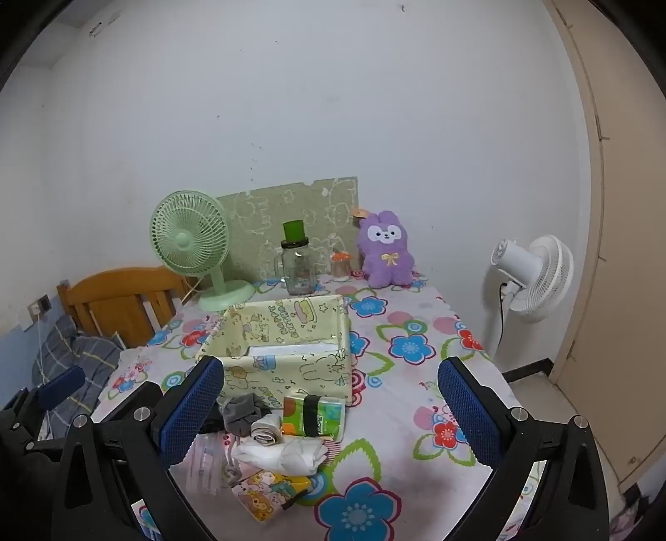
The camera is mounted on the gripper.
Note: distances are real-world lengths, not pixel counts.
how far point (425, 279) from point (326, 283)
27.6 cm
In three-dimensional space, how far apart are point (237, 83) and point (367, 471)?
92.7 cm
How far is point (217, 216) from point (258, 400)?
40.7 cm
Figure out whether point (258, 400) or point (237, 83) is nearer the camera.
Point (258, 400)
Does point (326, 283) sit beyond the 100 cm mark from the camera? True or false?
False
